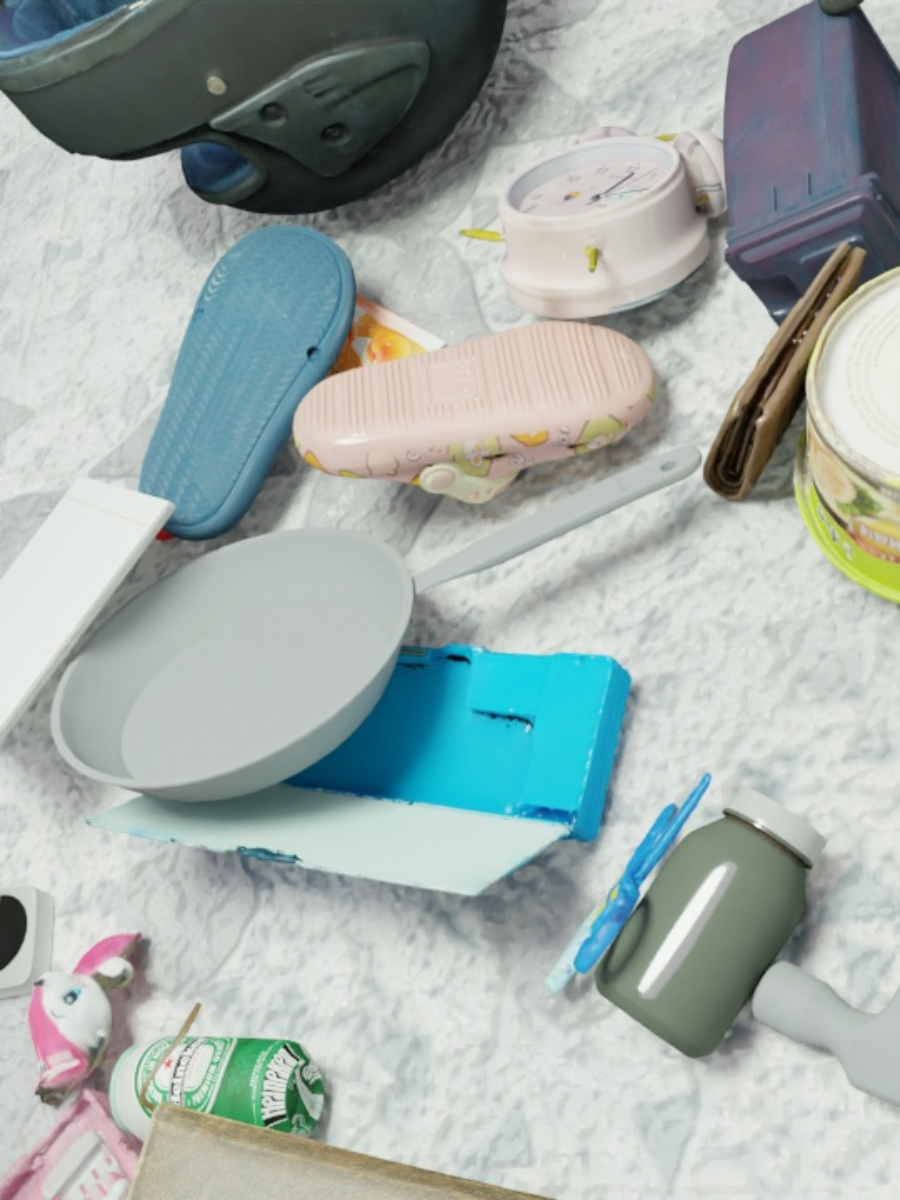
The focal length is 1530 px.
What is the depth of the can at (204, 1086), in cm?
74.4
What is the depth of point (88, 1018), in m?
0.791
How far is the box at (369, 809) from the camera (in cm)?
77.9
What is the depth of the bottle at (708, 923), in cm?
65.4
